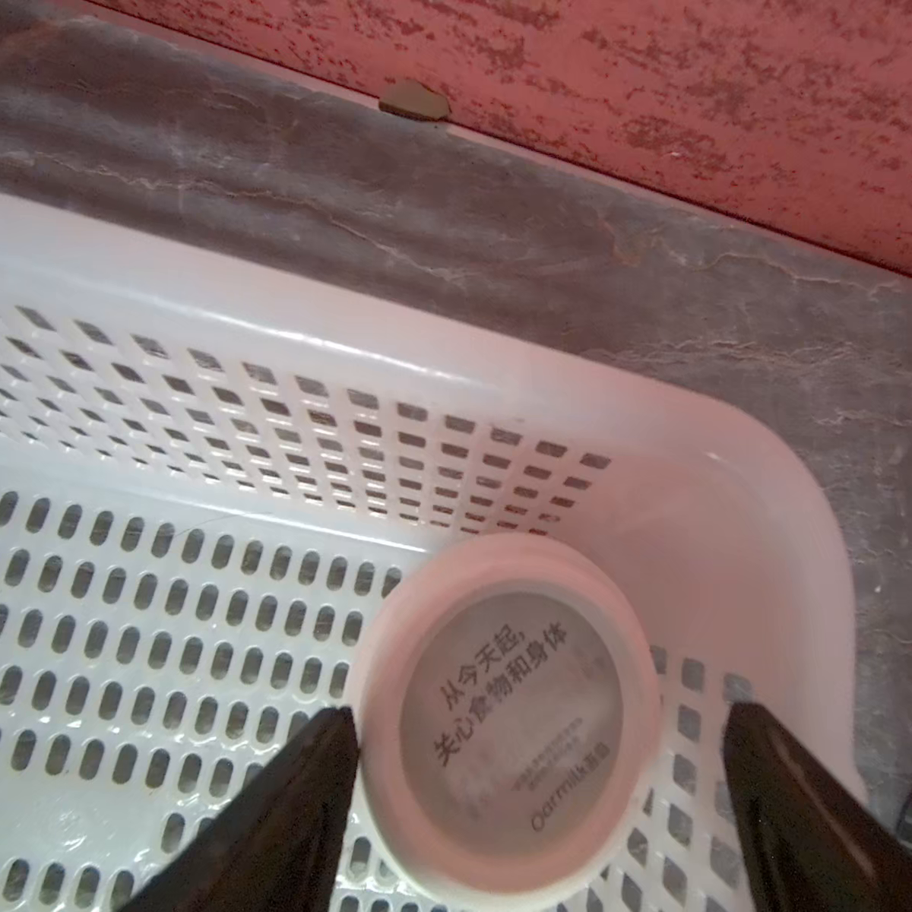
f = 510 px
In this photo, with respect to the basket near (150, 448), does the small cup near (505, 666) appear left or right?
right
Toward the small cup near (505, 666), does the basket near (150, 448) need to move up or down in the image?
down
